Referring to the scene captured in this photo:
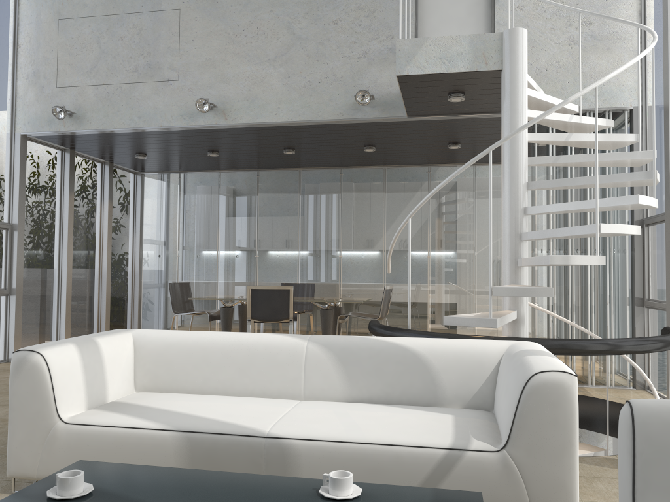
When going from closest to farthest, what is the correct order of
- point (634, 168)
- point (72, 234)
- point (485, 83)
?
point (485, 83) < point (634, 168) < point (72, 234)

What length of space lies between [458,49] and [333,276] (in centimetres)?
476

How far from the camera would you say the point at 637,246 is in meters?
5.51

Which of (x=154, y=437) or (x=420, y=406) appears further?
(x=420, y=406)

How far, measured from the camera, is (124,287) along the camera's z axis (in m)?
9.27

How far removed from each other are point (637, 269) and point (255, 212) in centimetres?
554

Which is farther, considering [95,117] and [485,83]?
[95,117]

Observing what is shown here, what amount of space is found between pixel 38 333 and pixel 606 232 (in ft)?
21.9

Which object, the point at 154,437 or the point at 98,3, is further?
the point at 98,3

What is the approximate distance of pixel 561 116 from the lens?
475cm

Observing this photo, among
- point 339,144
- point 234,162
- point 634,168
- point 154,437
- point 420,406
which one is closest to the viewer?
point 154,437

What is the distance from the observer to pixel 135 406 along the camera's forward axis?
2.97 meters

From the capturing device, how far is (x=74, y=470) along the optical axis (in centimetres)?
182

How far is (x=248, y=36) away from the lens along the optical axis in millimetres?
6348

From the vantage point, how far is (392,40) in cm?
604

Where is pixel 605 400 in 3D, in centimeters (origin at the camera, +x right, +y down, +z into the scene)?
(234, 129, 502)

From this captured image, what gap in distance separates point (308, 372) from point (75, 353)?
1.21 m

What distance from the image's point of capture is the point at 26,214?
23.3 feet

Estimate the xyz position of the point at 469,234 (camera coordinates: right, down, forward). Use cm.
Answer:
(198, -25, 853)

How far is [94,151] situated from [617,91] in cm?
640

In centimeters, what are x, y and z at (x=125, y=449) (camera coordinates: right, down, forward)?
(-95, 91, 264)

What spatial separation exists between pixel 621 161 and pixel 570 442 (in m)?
2.84

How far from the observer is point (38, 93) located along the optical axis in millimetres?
6829
